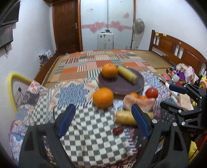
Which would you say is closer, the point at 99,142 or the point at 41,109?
the point at 99,142

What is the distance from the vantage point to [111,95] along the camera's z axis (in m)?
0.23

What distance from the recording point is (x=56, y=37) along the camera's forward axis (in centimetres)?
196.9

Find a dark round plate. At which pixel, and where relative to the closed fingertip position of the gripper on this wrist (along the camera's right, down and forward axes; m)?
[124, 86], offset (0.079, -0.022, 0.171)

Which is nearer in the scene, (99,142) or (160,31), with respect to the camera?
(99,142)

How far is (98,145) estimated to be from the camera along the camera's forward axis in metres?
0.15

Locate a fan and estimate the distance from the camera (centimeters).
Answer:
[138, 26], 133.2 centimeters

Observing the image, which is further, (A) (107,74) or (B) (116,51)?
(B) (116,51)

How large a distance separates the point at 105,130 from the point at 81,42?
208.8 centimetres

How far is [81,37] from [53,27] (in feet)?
4.10

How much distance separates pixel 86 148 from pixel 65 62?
3.345 feet

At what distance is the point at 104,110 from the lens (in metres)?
0.23

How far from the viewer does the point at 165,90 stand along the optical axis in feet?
0.94

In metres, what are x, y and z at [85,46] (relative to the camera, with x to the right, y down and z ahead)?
(-0.491, -0.975, 1.946)

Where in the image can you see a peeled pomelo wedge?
[139, 103]

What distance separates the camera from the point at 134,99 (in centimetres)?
21.3

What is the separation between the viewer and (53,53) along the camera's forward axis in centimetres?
216.1

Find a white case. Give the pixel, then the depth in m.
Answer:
(105,40), 1.599 m

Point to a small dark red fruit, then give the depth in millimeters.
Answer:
[117,130], 169 millimeters

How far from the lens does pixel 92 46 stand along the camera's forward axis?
1966mm

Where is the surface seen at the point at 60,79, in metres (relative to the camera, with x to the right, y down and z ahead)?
(-0.402, -0.034, 0.664)

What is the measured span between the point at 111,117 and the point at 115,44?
2202 millimetres

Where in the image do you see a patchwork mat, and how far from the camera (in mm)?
[103,62], 914 mm
